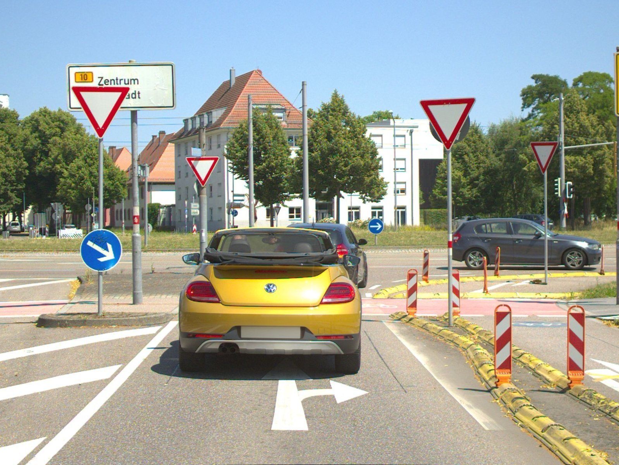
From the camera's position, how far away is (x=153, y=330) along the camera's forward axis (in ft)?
57.7

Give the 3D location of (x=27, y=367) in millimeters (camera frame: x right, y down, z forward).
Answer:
(-2898, 1384, 13649)

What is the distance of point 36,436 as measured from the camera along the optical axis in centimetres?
928

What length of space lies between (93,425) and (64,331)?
7939mm

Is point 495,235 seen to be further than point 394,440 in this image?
Yes

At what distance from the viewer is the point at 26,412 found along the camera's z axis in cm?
1043

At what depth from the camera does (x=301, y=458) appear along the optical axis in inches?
335

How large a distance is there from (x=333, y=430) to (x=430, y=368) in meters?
4.21

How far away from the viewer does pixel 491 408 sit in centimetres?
1093

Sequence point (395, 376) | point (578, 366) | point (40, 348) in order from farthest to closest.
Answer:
point (40, 348)
point (578, 366)
point (395, 376)

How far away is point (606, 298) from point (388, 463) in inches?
687

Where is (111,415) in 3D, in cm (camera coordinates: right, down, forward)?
(-154, 141, 1031)

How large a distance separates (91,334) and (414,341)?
4.16 metres

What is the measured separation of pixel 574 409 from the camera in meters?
10.9

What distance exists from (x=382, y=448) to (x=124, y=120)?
1071cm

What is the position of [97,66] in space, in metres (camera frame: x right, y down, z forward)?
(-3.64, -2.82, 22.75)

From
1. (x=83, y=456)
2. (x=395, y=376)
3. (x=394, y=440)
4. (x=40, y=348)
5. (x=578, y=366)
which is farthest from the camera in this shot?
(x=40, y=348)

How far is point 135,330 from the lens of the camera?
57.1 feet

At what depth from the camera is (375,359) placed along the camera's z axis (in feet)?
47.7

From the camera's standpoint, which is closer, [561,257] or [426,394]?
[426,394]

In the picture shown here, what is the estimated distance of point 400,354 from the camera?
1507cm

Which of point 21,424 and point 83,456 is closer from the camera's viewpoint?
point 83,456

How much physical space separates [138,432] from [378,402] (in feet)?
8.25
